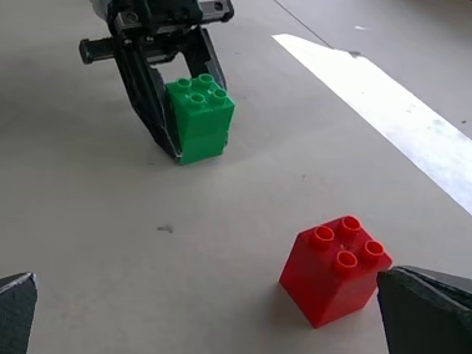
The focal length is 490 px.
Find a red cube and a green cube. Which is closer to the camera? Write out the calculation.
Red cube: pixel (336, 259), depth ≈ 20.1 cm
Green cube: pixel (203, 106), depth ≈ 27.1 cm
Depths: 20.1 < 27.1
Closer: red cube
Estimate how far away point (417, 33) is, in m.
0.421
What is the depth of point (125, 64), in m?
0.288
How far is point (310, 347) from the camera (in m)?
0.216
